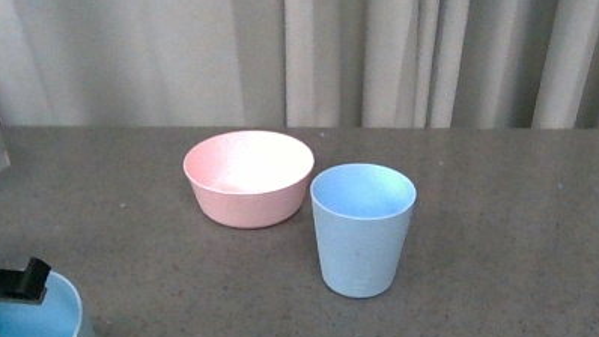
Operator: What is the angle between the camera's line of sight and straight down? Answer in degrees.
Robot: 62 deg
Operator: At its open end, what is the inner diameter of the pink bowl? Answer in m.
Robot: 0.116m
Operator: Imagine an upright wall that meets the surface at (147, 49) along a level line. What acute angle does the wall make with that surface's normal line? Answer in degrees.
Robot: 82 deg
